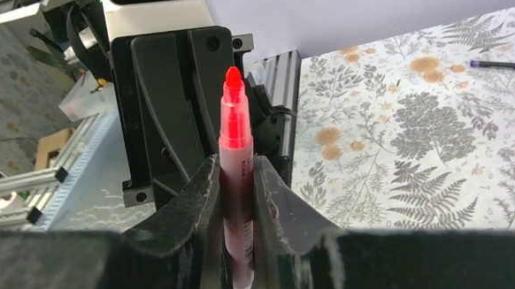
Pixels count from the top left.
In 3D, how far are the fingertips from the red pen near (x=235, y=137)?
=> 1.4 inches
